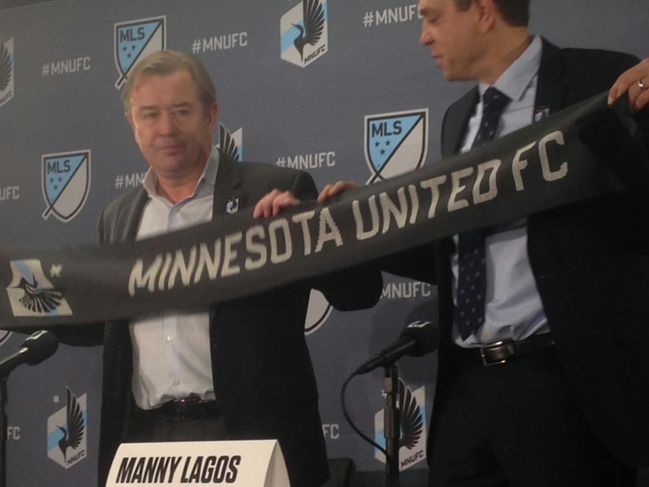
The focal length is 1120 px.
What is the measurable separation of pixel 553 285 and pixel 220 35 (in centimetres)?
210

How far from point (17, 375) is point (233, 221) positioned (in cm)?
171

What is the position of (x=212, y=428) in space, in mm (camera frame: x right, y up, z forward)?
(-288, -477, 2898)

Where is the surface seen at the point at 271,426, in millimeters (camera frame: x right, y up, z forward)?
(-144, -500, 3054)

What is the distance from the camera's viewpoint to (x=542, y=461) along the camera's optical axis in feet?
7.75

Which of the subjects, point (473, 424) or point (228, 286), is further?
point (228, 286)

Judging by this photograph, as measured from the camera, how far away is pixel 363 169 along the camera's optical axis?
381 centimetres

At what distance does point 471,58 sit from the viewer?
2.99 meters

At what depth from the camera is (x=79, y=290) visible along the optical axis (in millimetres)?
3415

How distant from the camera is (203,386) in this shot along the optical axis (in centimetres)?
299

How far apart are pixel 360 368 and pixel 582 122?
0.81m

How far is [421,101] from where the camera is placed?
3725 mm

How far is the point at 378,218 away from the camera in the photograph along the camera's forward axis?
9.61 feet

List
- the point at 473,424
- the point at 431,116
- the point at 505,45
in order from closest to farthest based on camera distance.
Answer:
the point at 473,424, the point at 505,45, the point at 431,116

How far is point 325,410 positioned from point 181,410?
1.00 metres

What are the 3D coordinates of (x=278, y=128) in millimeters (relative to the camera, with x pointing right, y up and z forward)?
(-164, 408, 3997)

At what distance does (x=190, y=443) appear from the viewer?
1.91 metres

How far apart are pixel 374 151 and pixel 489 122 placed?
3.27 ft

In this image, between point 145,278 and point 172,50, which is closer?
point 145,278

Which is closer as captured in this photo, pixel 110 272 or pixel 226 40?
pixel 110 272

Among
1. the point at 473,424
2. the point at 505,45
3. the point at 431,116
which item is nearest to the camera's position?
the point at 473,424

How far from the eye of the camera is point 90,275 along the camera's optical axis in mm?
3409

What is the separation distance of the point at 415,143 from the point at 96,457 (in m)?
1.71
